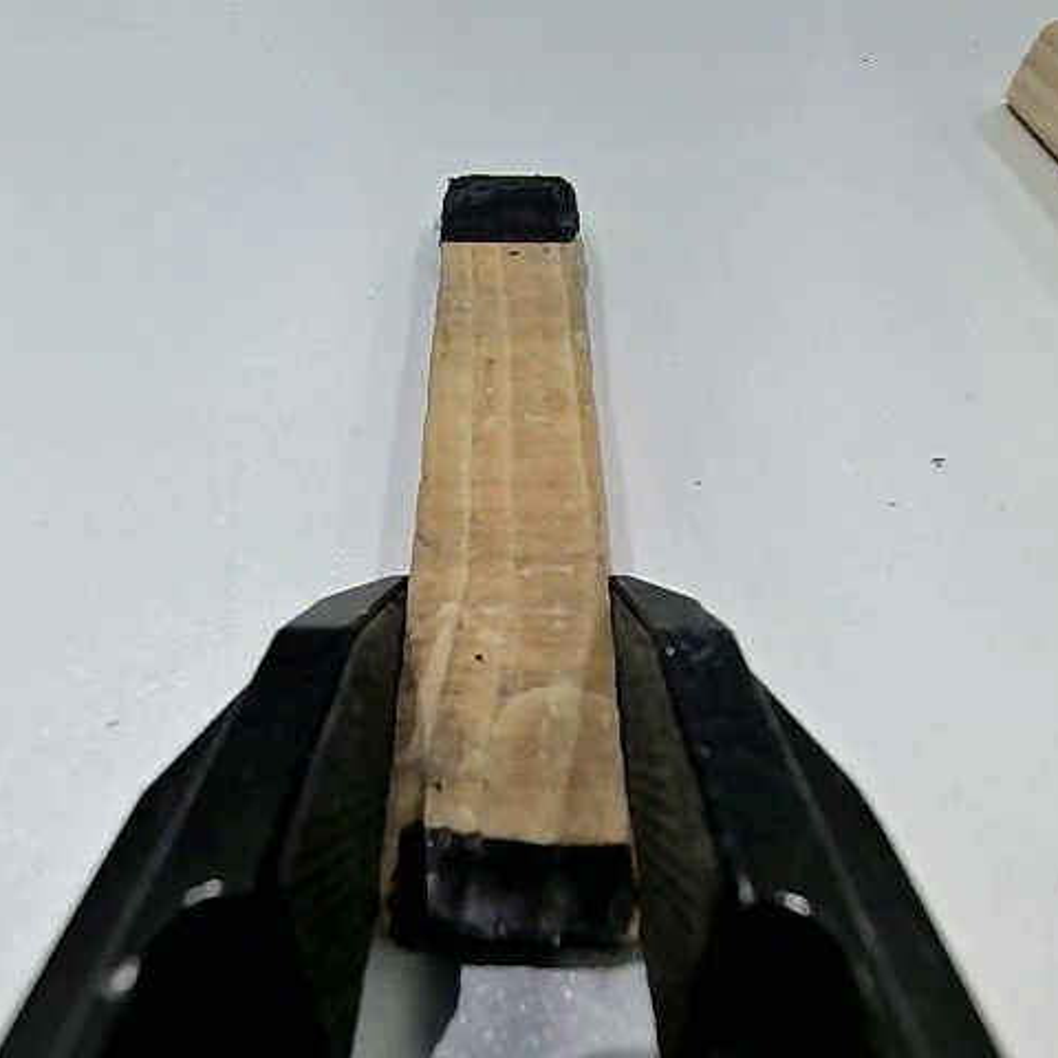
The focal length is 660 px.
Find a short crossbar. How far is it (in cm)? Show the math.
Pixel: (512, 510)
Edges: (411, 569), (609, 569)
Size in pixels = 609 - 411 = 198 px
Actual size ≈ 2.9 cm
Distance from the camera = focal length × actual size / size in pixels = 660 × 2.9 / 198 = 9.7 cm
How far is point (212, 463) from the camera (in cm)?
11.6
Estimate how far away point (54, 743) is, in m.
0.09
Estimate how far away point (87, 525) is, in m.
0.11
